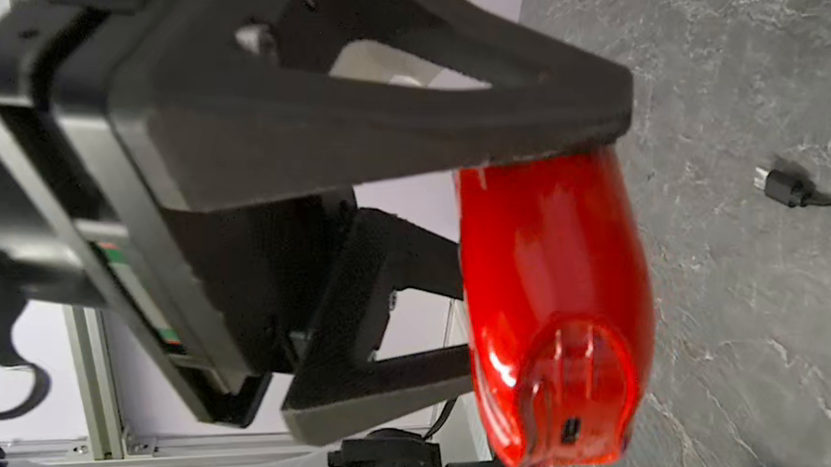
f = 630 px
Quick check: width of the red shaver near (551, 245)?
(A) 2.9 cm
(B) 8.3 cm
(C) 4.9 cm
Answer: (A)
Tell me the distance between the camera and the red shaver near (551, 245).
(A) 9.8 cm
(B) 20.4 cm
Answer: (A)
